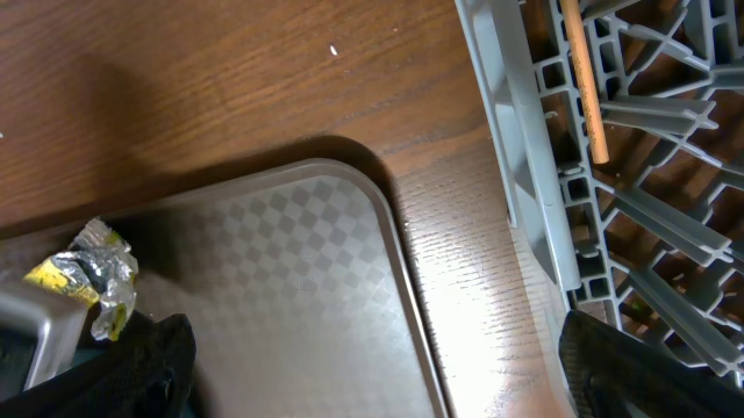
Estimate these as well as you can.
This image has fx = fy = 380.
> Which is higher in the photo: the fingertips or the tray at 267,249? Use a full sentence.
In the photo, the tray at 267,249 appears higher than the fingertips.
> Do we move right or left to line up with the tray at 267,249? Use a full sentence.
To line up with the tray at 267,249, the gripper must shift left.
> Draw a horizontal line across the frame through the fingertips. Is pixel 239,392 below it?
Yes.
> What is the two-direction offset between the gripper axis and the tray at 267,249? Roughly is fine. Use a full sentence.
The in-plane displacement from the gripper axis to the tray at 267,249 amounts to 3in left and 3in down.
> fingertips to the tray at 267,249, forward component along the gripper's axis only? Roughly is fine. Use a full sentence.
The along-axis distance from the fingertips to the tray at 267,249 works out to 7in.
